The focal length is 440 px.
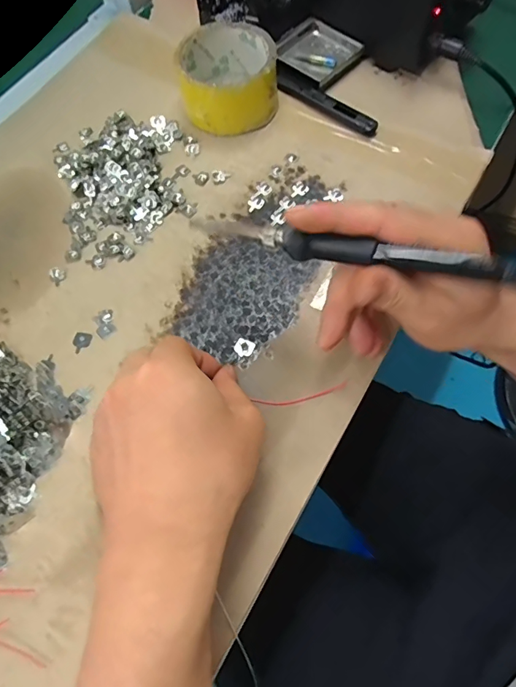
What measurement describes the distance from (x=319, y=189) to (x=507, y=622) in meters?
0.396

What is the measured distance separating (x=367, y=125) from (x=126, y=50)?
258mm

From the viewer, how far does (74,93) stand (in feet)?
1.404

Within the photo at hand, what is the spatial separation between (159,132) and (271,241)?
221mm

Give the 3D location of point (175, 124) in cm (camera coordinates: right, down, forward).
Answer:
(-7.6, -20.0, 40.2)

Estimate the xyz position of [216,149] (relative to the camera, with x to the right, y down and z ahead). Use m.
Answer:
(-0.037, -0.174, 0.395)

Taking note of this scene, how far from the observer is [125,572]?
0.192 metres

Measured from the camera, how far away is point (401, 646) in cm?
38.5

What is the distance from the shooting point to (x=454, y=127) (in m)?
0.394

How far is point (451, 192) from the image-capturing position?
36.4 cm

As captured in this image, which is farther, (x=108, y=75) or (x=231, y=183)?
(x=108, y=75)

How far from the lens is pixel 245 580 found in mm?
255

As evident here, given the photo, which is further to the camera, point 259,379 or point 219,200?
point 219,200

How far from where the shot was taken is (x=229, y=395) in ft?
0.838

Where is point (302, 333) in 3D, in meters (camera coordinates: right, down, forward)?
(0.032, -0.007, 0.322)

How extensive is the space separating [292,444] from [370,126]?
0.944 feet

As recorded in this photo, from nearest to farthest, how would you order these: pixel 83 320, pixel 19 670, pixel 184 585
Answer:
1. pixel 184 585
2. pixel 19 670
3. pixel 83 320

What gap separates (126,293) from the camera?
0.339 meters

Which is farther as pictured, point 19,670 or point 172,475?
point 19,670

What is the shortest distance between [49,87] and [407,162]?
0.357 metres

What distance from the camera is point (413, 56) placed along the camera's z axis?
40.4cm

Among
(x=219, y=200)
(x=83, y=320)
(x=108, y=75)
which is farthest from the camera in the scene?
(x=108, y=75)

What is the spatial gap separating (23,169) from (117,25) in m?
0.196
